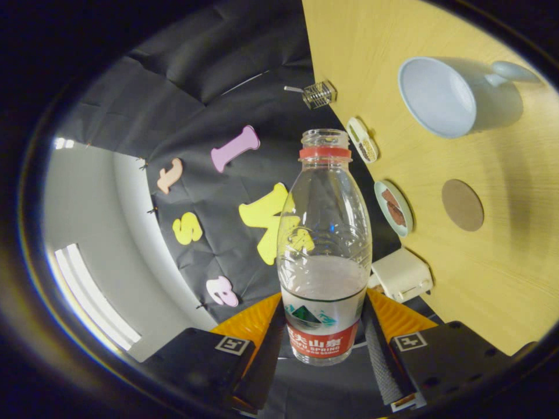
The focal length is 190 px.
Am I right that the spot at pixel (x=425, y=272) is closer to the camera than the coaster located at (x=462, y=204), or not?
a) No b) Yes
a
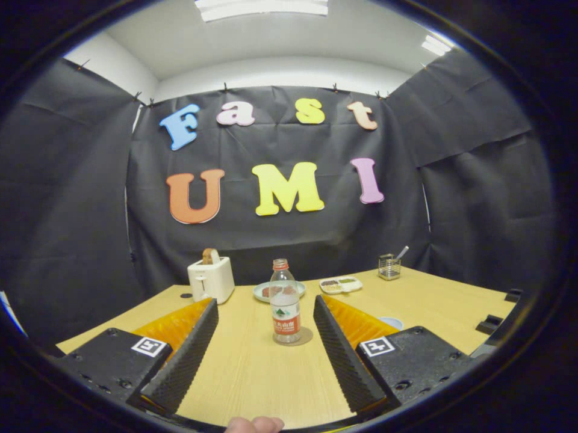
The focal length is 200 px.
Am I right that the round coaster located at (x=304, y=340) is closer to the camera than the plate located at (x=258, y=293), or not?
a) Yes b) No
a
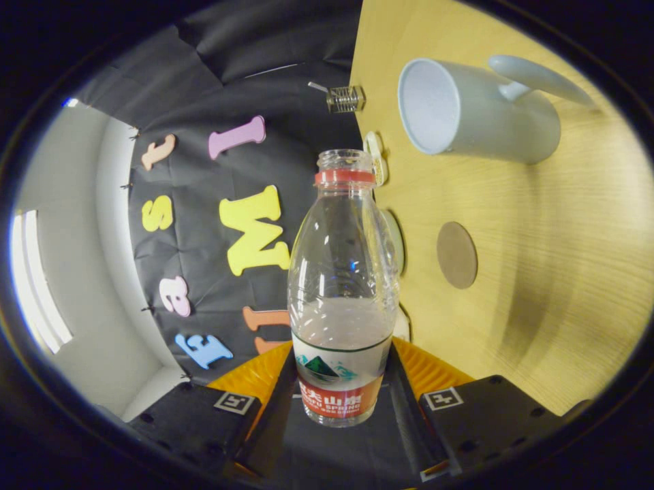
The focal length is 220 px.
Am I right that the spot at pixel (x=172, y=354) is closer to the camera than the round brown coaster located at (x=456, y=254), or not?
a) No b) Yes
a
